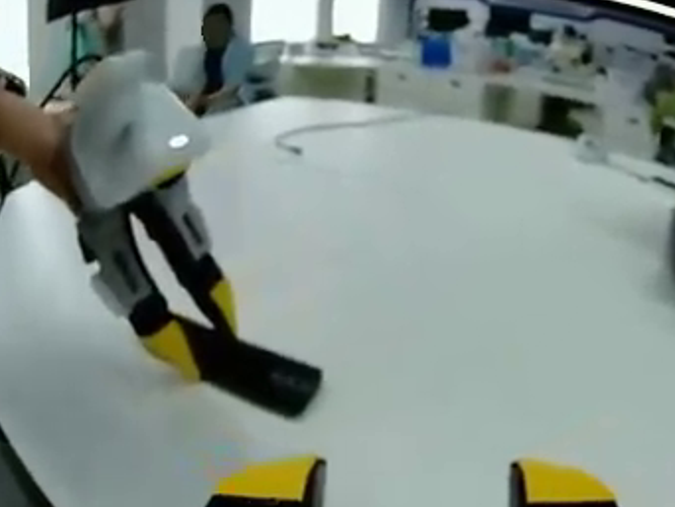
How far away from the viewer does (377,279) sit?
1.263 ft

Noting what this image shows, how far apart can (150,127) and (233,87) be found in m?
2.626

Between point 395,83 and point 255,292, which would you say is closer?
point 255,292

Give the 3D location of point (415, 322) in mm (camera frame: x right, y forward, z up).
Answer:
(62, 328, -56)

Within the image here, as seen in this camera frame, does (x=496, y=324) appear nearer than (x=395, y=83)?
Yes

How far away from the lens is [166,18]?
343.0 cm

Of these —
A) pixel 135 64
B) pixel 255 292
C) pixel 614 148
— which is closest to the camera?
pixel 135 64

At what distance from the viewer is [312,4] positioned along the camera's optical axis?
15.574ft

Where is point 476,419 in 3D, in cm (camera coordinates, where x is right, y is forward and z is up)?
(8.5, 24.0, -10.6)

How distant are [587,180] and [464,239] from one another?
0.388 metres

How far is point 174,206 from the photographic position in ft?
0.894

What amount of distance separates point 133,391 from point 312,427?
135 millimetres

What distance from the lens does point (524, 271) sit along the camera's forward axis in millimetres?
390

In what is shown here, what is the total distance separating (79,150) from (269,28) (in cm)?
500.2

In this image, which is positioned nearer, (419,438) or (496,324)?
(419,438)

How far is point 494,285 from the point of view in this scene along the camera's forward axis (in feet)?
1.222

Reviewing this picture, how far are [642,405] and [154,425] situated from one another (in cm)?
33.8

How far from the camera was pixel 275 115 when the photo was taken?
108.1cm

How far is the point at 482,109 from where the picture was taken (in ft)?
8.191

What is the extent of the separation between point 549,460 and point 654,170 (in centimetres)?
88.8

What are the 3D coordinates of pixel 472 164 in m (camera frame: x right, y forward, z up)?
(0.236, 0.702, 0.159)

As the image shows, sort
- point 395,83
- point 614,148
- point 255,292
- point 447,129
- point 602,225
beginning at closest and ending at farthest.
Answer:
point 255,292, point 602,225, point 447,129, point 614,148, point 395,83

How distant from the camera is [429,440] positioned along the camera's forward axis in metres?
0.228
